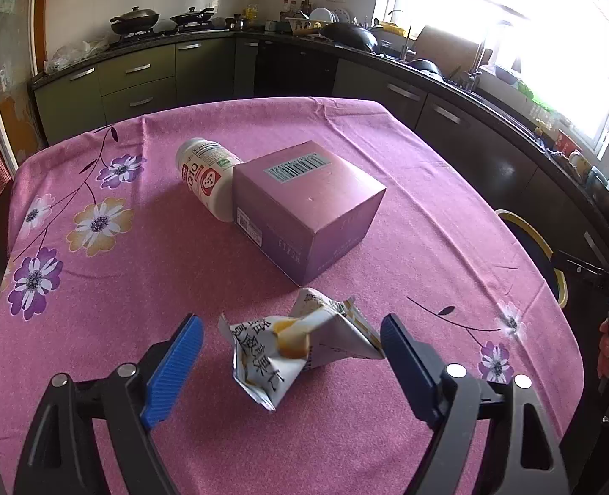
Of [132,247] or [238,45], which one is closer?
[132,247]

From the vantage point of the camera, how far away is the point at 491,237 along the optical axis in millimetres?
257

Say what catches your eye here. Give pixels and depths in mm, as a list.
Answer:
- pink flowered tablecloth (132, 295): 145 mm
- white bottle (208, 176): 174 mm
- purple box (314, 209): 145 mm

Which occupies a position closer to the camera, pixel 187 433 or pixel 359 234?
pixel 187 433

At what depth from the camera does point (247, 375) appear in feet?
0.289

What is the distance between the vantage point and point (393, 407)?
5.04 inches

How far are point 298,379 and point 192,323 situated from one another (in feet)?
0.235

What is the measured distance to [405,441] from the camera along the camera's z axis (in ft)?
0.373

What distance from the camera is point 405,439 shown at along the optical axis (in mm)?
115

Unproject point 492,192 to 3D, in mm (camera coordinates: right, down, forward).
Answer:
(567, -166, 621)

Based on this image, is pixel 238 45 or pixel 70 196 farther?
pixel 238 45

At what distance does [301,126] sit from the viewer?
0.340 m

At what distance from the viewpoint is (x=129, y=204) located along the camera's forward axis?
197 mm

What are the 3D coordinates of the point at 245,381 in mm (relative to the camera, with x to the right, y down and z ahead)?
(-22, 50, 86)

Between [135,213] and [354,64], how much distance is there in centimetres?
94.1

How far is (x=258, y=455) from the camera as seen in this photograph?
0.331ft

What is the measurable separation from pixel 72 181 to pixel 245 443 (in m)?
0.318

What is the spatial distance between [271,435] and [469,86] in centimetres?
127.9
